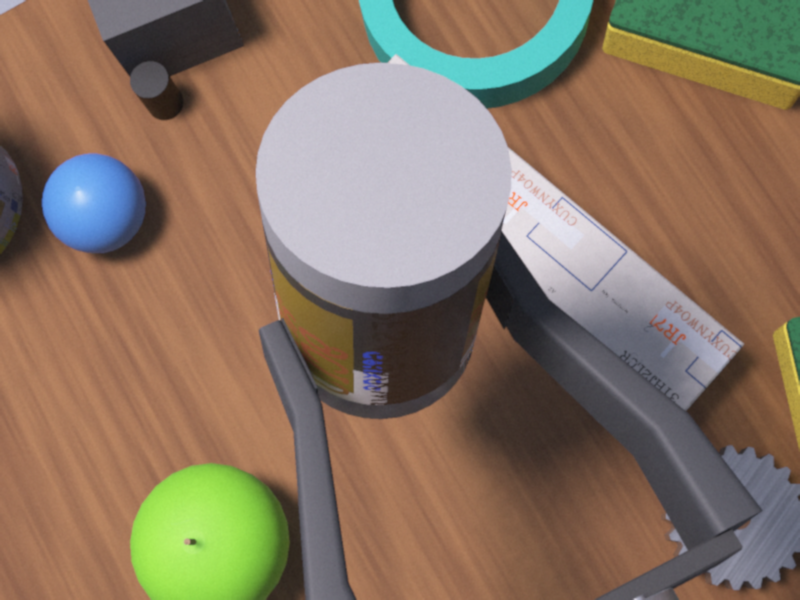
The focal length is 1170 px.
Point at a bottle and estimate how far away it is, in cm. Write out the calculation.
Position in the image: (383, 231)
Opposite edges: (261, 213), (492, 265)
Size in pixels = sqrt((492 - 261)**2 + (265 - 213)**2) = 237 px
Physical size ~ 5.7 cm
Depth = focal length * physical size / size in pixels = 1170 * 5.7 / 237 = 28.1 cm
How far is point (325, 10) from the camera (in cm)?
54.0
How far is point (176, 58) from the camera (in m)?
0.525
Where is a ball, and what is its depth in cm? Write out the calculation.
Position in the image: (94, 203)
Opposite edges: (42, 203), (144, 203)
Size in pixels = 144 - 42 = 102 px
Physical size ~ 4.2 cm
Depth = focal length * physical size / size in pixels = 1170 * 4.2 / 102 = 48.2 cm
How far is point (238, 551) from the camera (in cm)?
43.8
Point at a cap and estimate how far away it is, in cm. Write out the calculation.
Position in the image: (156, 90)
Opposite edges: (138, 65), (176, 115)
Size in pixels = sqrt((176 - 138)**2 + (115 - 65)**2) = 63 px
Physical size ~ 2.9 cm
Depth = focal length * physical size / size in pixels = 1170 * 2.9 / 63 = 53.9 cm
